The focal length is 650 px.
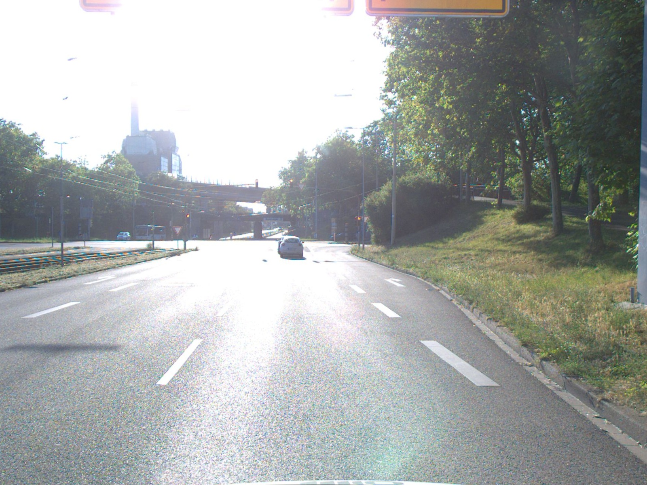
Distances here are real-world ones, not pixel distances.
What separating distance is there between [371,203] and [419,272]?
36.9 metres

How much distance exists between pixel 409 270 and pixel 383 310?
16.8 meters

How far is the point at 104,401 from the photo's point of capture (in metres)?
6.12

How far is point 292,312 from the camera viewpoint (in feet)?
43.2

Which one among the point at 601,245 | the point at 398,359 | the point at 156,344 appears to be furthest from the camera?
the point at 601,245

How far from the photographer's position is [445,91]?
77.3ft

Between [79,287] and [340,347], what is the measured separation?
1333 centimetres

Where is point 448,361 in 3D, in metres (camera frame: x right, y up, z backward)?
(1.55, -1.41, -8.15)

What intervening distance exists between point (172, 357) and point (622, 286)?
9667 millimetres

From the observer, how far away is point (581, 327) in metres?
8.69

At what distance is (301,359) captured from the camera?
27.3ft

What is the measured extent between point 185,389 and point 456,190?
62.8 m

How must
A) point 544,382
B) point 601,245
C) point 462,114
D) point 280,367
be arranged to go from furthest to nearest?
1. point 462,114
2. point 601,245
3. point 280,367
4. point 544,382

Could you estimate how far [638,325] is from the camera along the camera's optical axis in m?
9.34

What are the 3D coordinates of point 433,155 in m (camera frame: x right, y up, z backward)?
(7.35, 5.52, -43.59)

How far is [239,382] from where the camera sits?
6890 mm

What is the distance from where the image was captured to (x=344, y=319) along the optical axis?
1214 cm

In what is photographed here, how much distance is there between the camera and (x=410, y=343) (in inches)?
374

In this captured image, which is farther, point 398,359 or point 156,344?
point 156,344

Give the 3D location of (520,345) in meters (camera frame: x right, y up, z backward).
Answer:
(2.78, -1.38, -9.24)

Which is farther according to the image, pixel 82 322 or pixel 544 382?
pixel 82 322

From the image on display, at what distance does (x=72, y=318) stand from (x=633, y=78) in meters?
12.0
